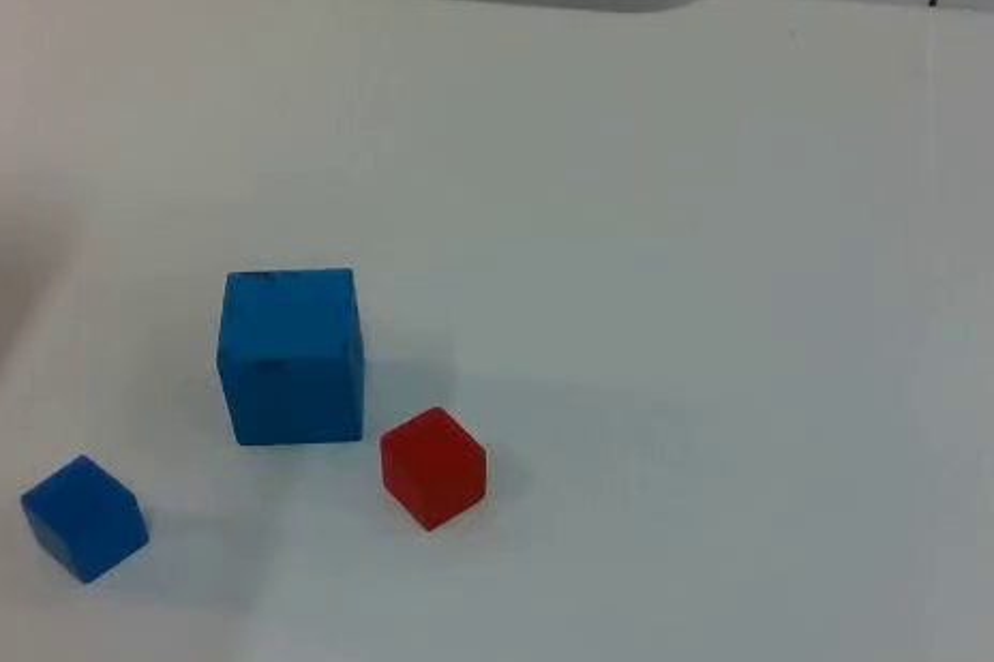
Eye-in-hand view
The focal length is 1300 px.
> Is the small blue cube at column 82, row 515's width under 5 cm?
Yes.
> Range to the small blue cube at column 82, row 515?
Approx. 462 mm.
